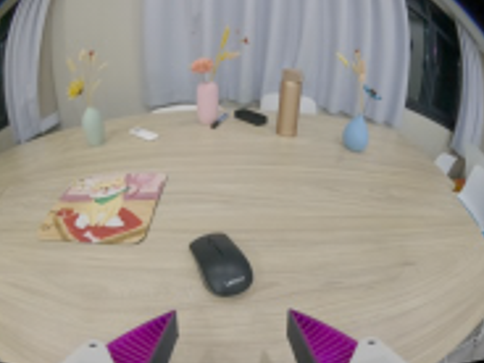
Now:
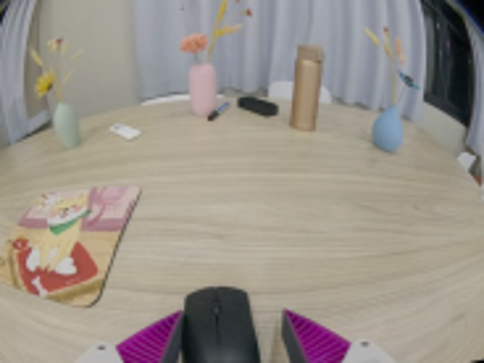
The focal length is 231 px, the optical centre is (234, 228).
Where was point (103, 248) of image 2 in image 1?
[145, 209]
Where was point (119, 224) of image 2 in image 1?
[154, 195]
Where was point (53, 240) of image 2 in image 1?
[100, 207]
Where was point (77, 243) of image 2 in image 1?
[122, 207]
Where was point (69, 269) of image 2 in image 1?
[118, 223]
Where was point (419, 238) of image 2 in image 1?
[371, 209]
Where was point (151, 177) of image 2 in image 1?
[173, 167]
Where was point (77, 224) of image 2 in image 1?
[120, 197]
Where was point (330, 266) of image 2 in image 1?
[297, 220]
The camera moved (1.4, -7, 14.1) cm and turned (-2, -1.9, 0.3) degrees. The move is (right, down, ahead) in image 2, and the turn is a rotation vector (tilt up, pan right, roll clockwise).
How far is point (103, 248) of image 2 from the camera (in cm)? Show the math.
Same point in image 1: (145, 209)
Lens distortion: too large to triangulate
Estimated depth ~ 24.9 cm
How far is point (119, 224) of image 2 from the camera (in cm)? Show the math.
Same point in image 1: (154, 195)
Lens distortion: too large to triangulate
Estimated depth ~ 27.6 cm
